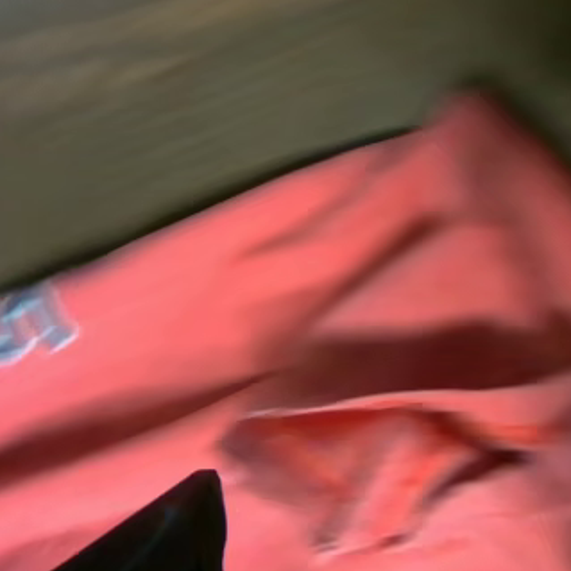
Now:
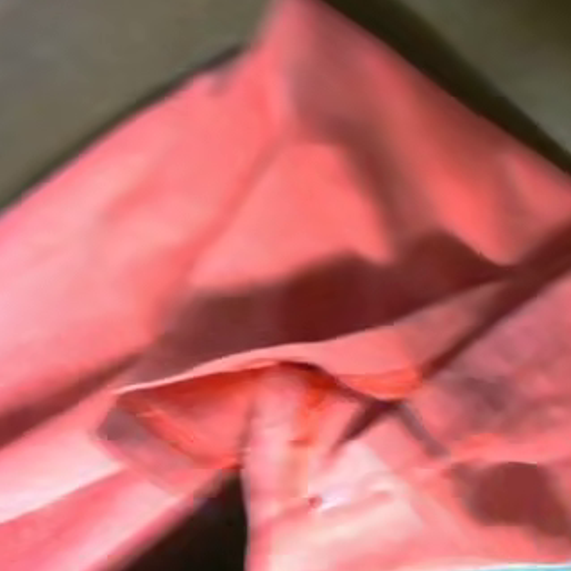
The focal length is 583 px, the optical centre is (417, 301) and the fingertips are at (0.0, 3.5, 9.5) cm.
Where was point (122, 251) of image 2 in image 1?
[250, 289]
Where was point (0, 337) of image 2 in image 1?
[102, 351]
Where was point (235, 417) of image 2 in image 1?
[355, 452]
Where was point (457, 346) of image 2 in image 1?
out of view
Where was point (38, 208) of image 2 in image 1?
[178, 240]
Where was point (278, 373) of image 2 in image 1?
[406, 415]
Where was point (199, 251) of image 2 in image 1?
[333, 298]
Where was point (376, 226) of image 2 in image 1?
[514, 298]
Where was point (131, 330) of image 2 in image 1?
[237, 360]
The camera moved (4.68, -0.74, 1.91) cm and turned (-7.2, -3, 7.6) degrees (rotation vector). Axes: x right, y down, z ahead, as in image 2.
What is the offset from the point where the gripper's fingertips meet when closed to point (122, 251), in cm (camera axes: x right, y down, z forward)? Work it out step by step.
Match in image 1: (250, 289)
Lens distortion: small
Without the rotation = (250, 289) rotated by (7.2, 3, -7.6) degrees = (276, 236)
Shift in x = 276 - 122 = 154 px
Pixels from centre = 276 - 417 = -141 px
Depth = (focal length · move right - pixels from centre · move ahead) / shift = (583 · 4.68 - (-141) · 1.91) / 154 = (2728.44 - (-269.31)) / 154 = 2997.75 / 154 = 19.5 cm
Right of the camera = (x - centre x) · depth / focal length = (122 - 417) · 19.5 / 583 = -9.9 cm
Down from the camera = (y - centre y) · depth / focal length = (251 - 301) · 19.5 / 583 = -1.7 cm
Offset = (right, down, depth) - fingertips = (-9.9, -1.7, 19.5) - (0.0, 3.5, 9.5) = (-9.9, -5.2, 10.0) cm
Between the fingers? no
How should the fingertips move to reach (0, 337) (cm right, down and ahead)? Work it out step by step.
Match in image 1: (102, 351)
Lens distortion: small
Without the rotation = (102, 351) rotated by (7.2, 3, -7.6) degrees = (147, 315)
Shift in x = 147 - 0 = 147 px
Pixels from centre = 147 - 417 = -270 px
Depth = (focal length · move right - pixels from centre · move ahead) / shift = (583 · 4.68 - (-270) · 1.91) / 147 = (2728.44 - (-515.7)) / 147 = 3244.14 / 147 = 22.1 cm
Right of the camera ≈ -16.0 cm
Down from the camera ≈ 1.4 cm
Offset = (right, down, depth) - fingertips = (-16.0, 1.4, 22.1) - (0.0, 3.5, 9.5) = (-16.0, -2.1, 12.6) cm
Between the fingers? no
